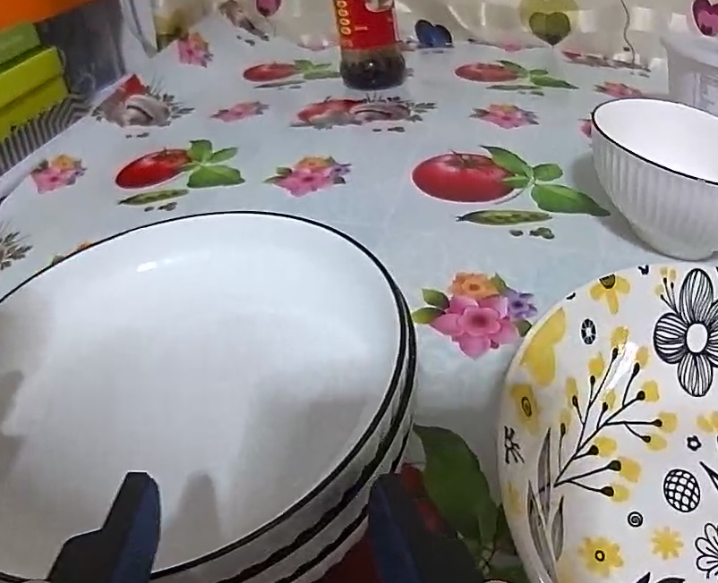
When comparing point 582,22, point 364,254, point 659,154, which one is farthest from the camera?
point 582,22

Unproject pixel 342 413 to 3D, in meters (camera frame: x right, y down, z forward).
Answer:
(-0.005, 0.038, 0.168)

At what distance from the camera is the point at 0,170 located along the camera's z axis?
0.494 meters

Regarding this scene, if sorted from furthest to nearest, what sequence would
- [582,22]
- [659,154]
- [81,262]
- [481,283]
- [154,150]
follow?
1. [582,22]
2. [154,150]
3. [659,154]
4. [481,283]
5. [81,262]

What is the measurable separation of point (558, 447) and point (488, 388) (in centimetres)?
5.5

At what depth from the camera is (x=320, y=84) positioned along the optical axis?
549mm

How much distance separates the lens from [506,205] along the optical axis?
326mm

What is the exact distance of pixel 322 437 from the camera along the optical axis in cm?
16.3

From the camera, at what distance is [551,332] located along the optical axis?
0.573 feet

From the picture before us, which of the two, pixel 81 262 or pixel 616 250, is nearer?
pixel 81 262

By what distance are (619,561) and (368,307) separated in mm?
119

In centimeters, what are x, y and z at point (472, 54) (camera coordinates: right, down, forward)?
(14.1, -27.7, 59.9)

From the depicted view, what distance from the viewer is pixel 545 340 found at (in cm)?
17.2

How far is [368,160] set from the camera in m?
0.387

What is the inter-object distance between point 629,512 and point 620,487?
0.40 inches

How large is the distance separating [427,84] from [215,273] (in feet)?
1.252

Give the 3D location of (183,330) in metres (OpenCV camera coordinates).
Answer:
(-0.069, 0.015, 0.210)

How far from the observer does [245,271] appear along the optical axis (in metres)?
0.217

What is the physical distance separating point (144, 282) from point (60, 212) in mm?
228

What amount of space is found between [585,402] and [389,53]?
420 millimetres

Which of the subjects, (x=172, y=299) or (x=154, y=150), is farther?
(x=154, y=150)

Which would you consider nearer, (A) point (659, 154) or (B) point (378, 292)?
(B) point (378, 292)

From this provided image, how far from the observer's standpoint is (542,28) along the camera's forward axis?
58.2 cm
